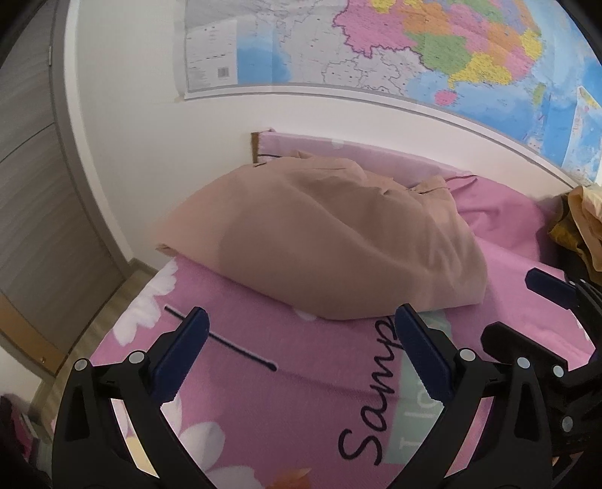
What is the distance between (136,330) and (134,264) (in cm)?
119.3

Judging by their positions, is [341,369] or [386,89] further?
[386,89]

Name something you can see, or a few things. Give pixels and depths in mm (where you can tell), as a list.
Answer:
- folded beige fabric garment (323, 245)
- pink flower-printed bedsheet (312, 380): 166 mm

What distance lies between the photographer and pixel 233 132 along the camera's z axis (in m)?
0.387

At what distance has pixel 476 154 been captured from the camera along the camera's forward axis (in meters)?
0.261

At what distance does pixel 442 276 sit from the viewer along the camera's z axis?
19.8 cm

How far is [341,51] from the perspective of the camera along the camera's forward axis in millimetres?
236

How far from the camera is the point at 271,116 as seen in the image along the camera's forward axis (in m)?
0.345

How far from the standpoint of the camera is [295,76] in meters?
0.284

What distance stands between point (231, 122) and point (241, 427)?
445mm

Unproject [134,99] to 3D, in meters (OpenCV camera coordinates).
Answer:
(-0.409, -0.351, 0.371)

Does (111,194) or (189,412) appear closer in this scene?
(189,412)

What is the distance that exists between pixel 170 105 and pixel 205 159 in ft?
0.512

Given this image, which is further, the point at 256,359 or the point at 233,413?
the point at 256,359

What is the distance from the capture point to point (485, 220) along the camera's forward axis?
289 mm

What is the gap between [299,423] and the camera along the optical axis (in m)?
0.138

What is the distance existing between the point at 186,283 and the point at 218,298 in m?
0.046

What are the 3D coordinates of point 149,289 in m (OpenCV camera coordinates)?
(-0.172, 0.054, 0.217)
